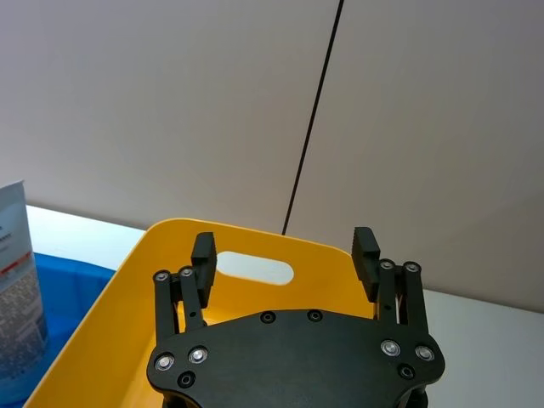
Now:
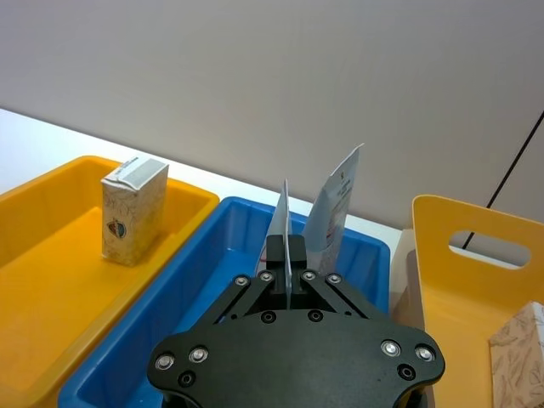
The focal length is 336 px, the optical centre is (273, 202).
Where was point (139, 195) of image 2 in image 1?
out of view
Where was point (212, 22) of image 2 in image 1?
out of view
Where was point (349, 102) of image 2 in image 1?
[122, 112]
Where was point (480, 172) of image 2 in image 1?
[271, 182]
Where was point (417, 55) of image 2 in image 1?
[177, 61]
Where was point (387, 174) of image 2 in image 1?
[182, 188]
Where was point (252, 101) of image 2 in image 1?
[15, 111]
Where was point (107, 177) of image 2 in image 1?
out of view
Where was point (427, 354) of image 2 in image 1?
on the gripper
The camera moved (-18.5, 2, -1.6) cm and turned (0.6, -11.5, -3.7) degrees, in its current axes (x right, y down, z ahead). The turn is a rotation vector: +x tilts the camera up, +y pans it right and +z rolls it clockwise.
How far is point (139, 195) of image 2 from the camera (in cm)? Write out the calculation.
Same point in image 1: out of view, so can't triangulate
Depth ~ 28.4 cm
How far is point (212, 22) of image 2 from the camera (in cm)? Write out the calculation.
Same point in image 1: out of view, so can't triangulate
Depth ~ 42.3 cm
